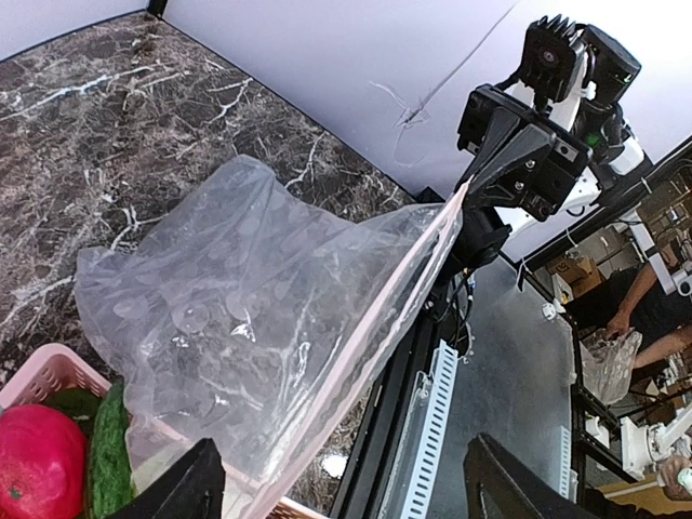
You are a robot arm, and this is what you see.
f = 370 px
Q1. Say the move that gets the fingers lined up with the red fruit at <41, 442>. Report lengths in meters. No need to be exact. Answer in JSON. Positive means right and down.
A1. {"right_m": -0.17, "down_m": 0.06}

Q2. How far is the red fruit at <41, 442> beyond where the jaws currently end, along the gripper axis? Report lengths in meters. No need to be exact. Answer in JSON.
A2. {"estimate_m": 0.03}

